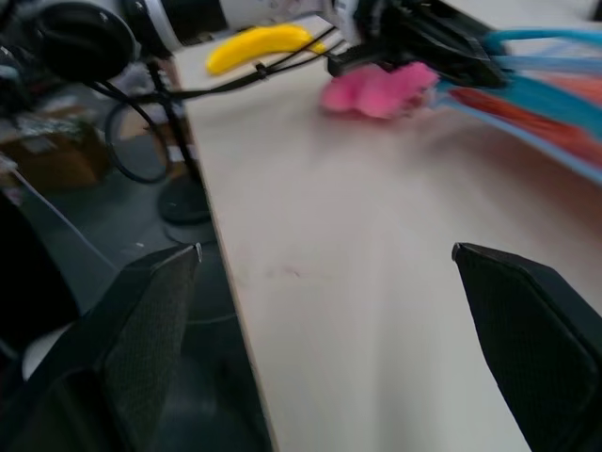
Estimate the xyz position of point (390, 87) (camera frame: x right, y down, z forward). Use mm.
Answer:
(80, -118, 312)

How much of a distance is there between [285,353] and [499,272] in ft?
0.42

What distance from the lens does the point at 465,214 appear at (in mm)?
230

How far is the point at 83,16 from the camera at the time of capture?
0.25 meters

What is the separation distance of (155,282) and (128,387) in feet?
0.07

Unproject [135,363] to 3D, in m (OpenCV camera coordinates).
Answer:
(-0.028, 0.024, 0.064)

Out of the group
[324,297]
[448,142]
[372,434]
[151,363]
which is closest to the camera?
[151,363]

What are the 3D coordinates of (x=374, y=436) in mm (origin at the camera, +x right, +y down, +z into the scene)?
(32, 85, 149)

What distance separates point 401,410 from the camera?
0.15m

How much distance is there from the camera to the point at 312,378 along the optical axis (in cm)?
17.3

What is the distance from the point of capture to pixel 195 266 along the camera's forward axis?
0.10 meters

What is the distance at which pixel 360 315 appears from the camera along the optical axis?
0.19 meters

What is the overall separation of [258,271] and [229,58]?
1.218 ft

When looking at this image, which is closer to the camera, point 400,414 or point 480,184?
point 400,414

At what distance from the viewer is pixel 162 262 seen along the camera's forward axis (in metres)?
0.08

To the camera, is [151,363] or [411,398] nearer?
[151,363]

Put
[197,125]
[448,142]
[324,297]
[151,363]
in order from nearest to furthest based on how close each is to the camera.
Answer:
[151,363]
[324,297]
[448,142]
[197,125]

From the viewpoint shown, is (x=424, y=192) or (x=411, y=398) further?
(x=424, y=192)

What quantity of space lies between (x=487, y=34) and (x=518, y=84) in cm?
3.9

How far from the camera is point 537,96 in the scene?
0.21 meters

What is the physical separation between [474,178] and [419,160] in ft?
0.14

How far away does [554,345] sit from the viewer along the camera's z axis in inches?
2.45

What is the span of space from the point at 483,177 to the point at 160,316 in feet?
0.79
